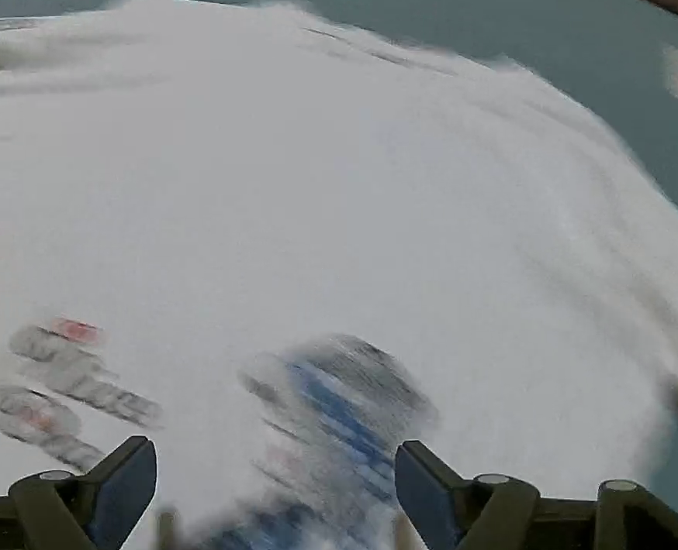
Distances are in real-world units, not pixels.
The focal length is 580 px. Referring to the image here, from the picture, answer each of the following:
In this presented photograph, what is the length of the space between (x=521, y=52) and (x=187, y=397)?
1.225 feet

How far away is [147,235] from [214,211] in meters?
0.033

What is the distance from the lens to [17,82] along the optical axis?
0.334 meters

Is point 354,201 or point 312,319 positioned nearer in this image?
point 312,319

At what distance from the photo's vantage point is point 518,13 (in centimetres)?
48.4

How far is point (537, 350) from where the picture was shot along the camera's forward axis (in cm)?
22.0

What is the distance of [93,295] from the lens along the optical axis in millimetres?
221

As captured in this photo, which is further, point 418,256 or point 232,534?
point 418,256

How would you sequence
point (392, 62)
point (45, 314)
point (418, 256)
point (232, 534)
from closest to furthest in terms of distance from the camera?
1. point (232, 534)
2. point (45, 314)
3. point (418, 256)
4. point (392, 62)

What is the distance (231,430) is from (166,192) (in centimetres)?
13.0

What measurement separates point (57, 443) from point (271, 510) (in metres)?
0.079

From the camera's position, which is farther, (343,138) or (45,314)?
(343,138)

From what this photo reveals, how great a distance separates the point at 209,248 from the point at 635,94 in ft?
1.179

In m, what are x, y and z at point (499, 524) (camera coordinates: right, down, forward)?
(0.025, 0.037, 0.078)

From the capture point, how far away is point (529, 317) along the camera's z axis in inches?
9.08

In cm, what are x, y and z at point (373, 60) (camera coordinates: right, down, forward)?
(2.6, -14.6, 37.3)

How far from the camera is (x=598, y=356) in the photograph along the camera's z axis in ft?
0.718

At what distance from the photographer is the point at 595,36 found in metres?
0.474

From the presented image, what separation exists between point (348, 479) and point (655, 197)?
250mm

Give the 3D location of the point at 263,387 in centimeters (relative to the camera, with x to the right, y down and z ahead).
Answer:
(-2.7, 4.0, 20.1)

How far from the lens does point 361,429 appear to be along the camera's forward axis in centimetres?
19.3

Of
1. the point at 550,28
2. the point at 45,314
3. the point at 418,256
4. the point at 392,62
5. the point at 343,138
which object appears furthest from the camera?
the point at 550,28

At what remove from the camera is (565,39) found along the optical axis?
45.6 centimetres
